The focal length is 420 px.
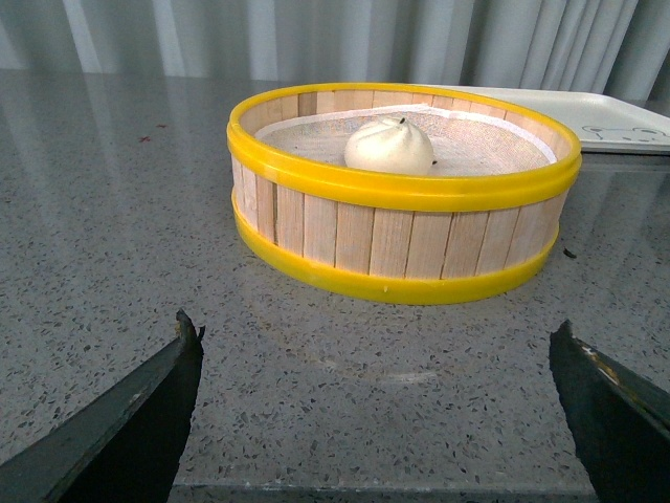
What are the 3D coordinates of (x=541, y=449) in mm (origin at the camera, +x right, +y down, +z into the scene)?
(73, 67, 146)

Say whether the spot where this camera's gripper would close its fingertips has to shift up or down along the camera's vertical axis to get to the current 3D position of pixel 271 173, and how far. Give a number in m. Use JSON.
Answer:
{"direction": "up", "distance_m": 0.062}

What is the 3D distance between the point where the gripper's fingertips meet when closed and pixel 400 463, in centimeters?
6.2

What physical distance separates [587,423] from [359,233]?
0.12 m

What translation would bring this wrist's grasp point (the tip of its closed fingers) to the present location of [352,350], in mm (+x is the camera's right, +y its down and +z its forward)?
(-1, 19, 82)

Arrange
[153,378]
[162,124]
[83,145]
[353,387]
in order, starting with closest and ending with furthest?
[153,378] → [353,387] → [83,145] → [162,124]

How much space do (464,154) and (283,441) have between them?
26.4 cm

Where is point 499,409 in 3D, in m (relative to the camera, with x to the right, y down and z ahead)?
(0.063, 0.058, 0.159)

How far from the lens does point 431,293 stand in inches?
8.14

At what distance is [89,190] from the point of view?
31.0cm

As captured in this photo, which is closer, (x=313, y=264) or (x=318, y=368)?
(x=318, y=368)

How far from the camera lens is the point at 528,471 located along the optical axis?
0.455 feet

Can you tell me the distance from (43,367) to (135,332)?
3.6 centimetres

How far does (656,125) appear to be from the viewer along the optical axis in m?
0.56

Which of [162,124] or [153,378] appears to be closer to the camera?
[153,378]

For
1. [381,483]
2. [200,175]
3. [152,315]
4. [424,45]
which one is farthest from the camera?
[424,45]

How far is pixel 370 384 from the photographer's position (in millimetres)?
168

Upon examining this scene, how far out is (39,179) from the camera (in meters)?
0.32

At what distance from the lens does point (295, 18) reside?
2.250ft

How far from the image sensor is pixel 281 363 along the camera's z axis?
0.574 feet

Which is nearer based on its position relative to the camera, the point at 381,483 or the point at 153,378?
the point at 153,378

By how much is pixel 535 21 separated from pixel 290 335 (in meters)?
0.72

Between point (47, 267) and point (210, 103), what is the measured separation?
0.41 metres

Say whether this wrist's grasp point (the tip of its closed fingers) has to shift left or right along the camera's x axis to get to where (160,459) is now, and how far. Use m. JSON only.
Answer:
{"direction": "left", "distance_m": 0.043}

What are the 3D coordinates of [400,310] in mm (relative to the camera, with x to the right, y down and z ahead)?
(33, 26, 208)

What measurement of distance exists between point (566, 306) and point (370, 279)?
10.6cm

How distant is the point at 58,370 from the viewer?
6.52 inches
